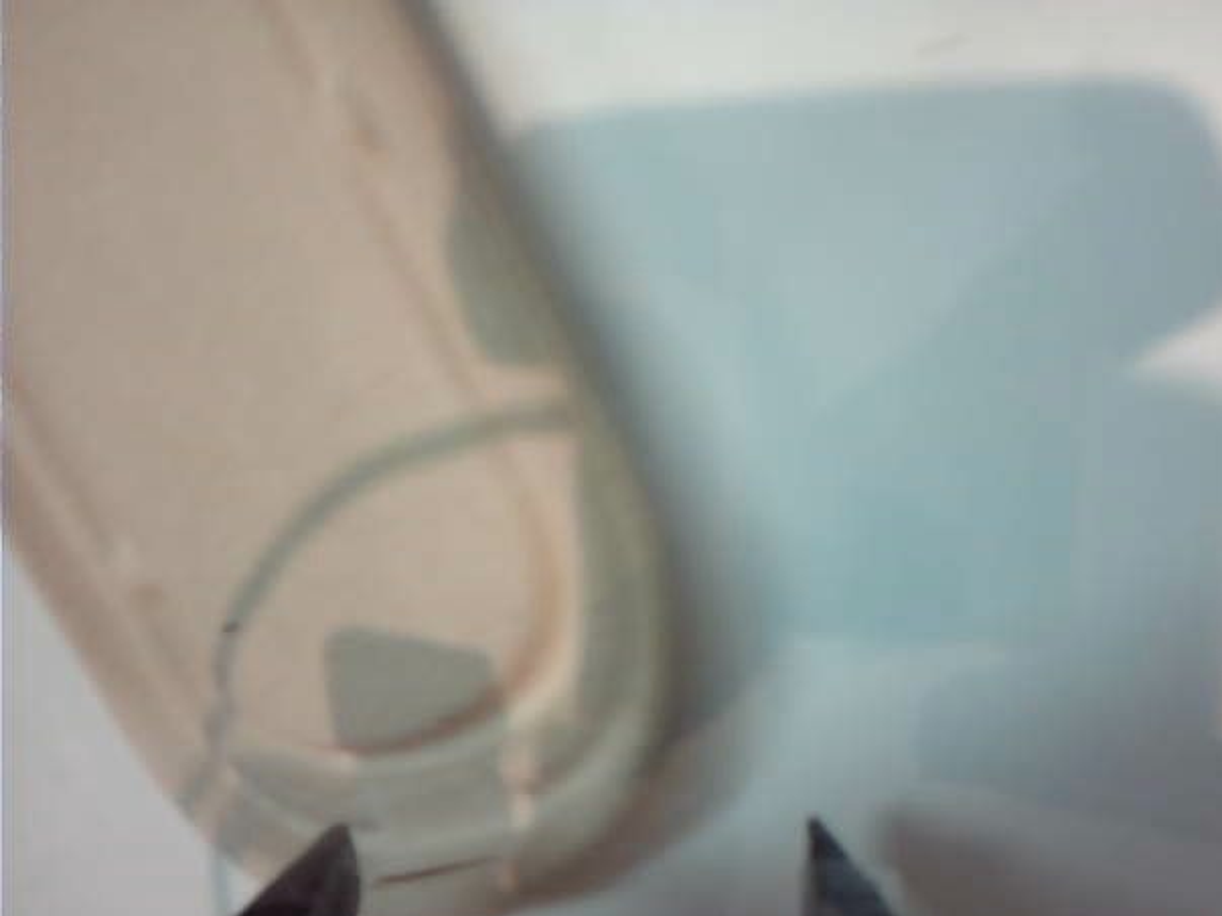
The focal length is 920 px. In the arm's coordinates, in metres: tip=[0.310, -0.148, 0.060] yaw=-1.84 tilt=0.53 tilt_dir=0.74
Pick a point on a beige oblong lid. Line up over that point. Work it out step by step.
Beige oblong lid: at (331, 525)
Where the gripper would land: (705, 724)
Gap right in the picture ≈ -0.062 m
Gap up in the picture ≈ 0.019 m
Picture right, in the arm's axes = (cos(yaw), sin(yaw)) = (cos(-1.84), sin(-1.84)) = (-0.266, -0.964)
Picture up, in the arm's axes = (-sin(yaw), cos(yaw)) = (0.964, -0.266)
Move = gap right × picture right + gap up × picture up = -0.062 × (-0.266, -0.964) + 0.019 × (0.964, -0.266) = (0.035, 0.055) m
Target = tip + move = (0.310, -0.148) + (0.035, 0.055) = (0.345, -0.093) m
Distance to move = √(0.035² + 0.055²) = 0.065 m
Lined up to begin with (within 0.02 m)? 0.065 ≥ 0.02, so no
